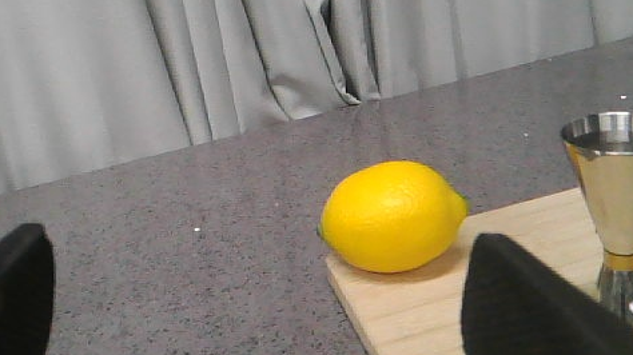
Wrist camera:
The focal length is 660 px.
Q: gripper pushed 10 cm where it points... still short of the lemon at <391, 216>?
A: Yes
Q: The gripper needs to line up with the lemon at <391, 216>; what side-to-side move does that take?
A: 7.8 cm to the right
